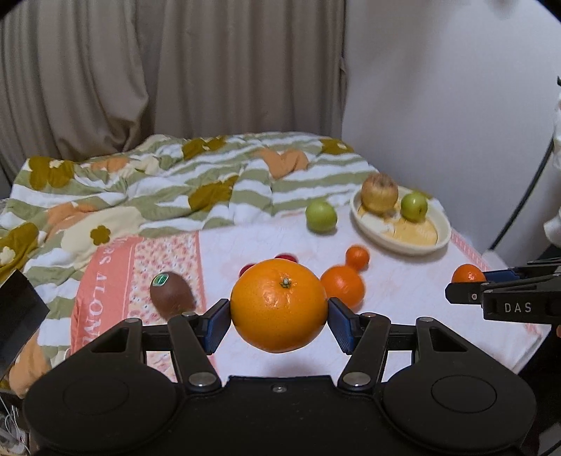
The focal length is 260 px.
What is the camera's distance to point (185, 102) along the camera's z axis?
121.3 centimetres

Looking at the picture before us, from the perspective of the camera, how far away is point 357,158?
1090mm

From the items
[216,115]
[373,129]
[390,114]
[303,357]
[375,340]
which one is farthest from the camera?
[216,115]

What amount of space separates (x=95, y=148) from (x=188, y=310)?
1284 mm

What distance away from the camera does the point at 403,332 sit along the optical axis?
3.72 inches

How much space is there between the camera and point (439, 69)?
69.5 centimetres

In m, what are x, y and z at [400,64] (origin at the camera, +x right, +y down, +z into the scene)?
(0.530, -0.796, 0.860)

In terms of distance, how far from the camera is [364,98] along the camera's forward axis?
3.835ft

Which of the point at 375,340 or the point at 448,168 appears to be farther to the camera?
the point at 448,168

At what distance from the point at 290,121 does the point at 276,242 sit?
1.32m

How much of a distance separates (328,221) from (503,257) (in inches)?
29.05

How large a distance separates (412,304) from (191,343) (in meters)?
0.33

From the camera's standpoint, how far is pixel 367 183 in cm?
45.3

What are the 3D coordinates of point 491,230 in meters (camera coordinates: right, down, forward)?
(0.747, -0.052, 0.703)

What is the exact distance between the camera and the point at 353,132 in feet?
4.46

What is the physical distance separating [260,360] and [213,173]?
81.8cm

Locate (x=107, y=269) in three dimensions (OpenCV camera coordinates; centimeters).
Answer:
(-26.3, 3.7, 33.3)

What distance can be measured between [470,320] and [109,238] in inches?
34.25

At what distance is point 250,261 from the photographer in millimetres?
379

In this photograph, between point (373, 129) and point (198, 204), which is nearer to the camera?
point (198, 204)

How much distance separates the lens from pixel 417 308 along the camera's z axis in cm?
32.0

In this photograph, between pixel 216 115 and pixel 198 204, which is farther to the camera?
pixel 216 115

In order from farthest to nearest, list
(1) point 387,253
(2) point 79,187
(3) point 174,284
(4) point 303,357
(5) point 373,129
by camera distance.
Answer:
(5) point 373,129
(2) point 79,187
(1) point 387,253
(3) point 174,284
(4) point 303,357
